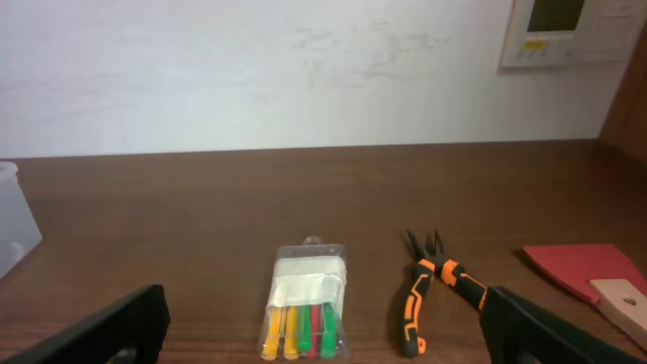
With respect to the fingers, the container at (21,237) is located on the left.
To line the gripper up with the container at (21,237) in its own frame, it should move 33.9 centimeters left and 13.9 centimeters down.
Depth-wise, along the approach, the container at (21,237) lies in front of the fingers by 23.3 centimeters.
